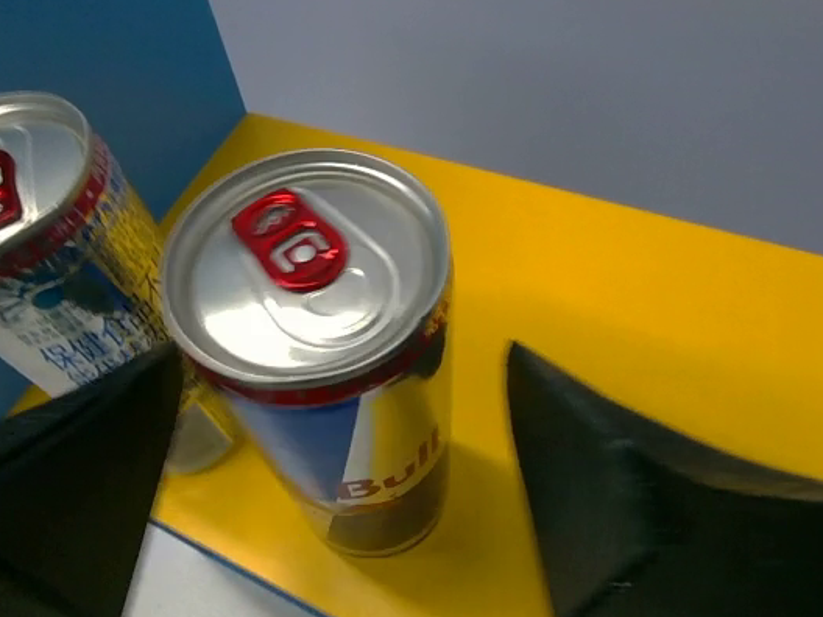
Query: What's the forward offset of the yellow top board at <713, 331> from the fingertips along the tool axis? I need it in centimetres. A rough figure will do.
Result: 5cm
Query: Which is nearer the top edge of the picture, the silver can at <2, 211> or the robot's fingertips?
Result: The silver can at <2, 211>
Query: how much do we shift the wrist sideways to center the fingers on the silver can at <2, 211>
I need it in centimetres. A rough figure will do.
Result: Left by 7cm
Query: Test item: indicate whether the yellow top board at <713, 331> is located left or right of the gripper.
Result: Right
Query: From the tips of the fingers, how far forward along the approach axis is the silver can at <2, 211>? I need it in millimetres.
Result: 7mm
